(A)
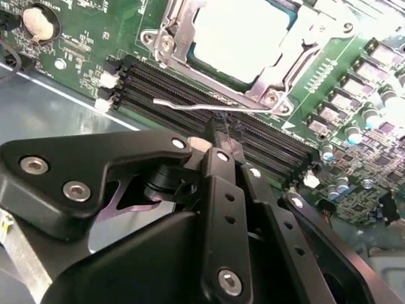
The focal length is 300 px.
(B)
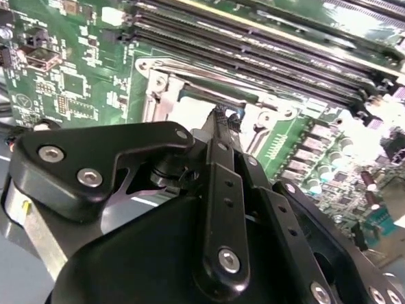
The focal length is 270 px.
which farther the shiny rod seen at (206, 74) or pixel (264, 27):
the shiny rod seen at (206, 74)
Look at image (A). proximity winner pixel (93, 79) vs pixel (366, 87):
pixel (366, 87)
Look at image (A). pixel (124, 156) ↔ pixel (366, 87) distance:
14.4 cm
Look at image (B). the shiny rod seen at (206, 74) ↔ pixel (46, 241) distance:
12.2 cm
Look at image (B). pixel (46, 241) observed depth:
6.7 cm
